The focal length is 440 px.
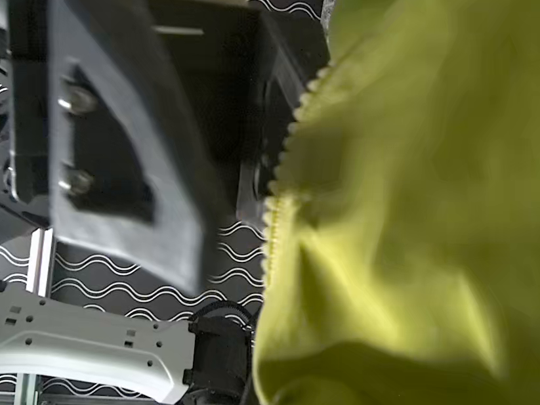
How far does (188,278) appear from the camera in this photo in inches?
3.42

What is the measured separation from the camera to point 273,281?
0.104m

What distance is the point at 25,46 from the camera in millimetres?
109

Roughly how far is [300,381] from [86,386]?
0.827m

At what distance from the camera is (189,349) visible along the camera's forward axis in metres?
0.474

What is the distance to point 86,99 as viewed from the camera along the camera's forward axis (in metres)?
0.098

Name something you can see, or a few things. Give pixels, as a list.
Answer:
- zipper teeth (279, 172)

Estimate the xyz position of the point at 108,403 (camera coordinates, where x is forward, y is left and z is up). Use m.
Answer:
(0.814, 0.278, -0.318)

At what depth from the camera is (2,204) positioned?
0.265 m

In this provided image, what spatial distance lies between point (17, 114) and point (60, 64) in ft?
0.089

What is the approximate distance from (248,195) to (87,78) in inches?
2.56

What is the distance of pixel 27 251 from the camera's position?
744 mm

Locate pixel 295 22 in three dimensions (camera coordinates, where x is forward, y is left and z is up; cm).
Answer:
(13.6, -0.8, 5.5)

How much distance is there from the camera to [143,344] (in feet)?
1.494
